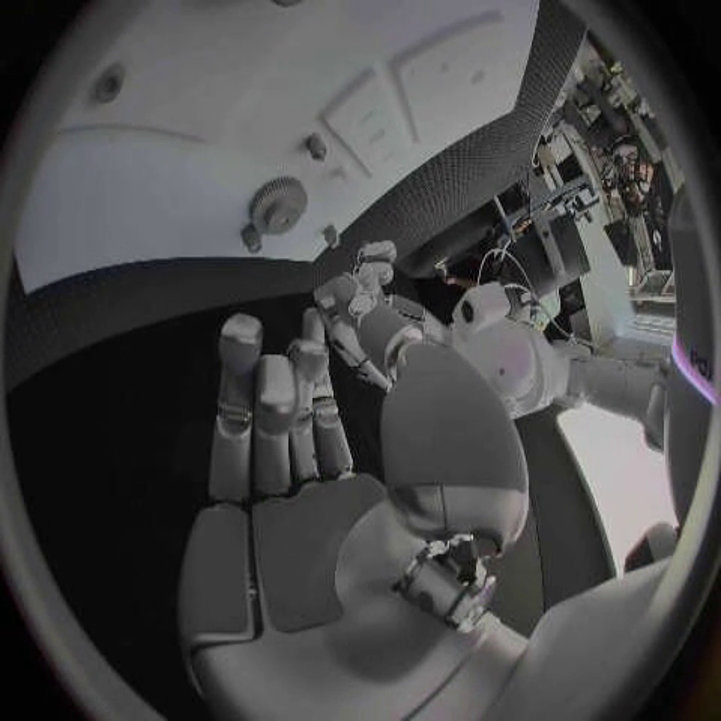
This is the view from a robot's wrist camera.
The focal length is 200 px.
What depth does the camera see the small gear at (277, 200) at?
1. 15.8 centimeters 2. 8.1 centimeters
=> 1
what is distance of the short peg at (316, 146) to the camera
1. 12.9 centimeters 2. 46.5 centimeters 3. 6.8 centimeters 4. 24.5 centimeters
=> 1
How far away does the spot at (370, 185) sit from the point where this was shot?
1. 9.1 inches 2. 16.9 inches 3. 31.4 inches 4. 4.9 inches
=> 1
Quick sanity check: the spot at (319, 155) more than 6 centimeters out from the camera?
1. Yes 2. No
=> 1
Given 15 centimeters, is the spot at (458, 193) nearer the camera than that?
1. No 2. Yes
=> 1
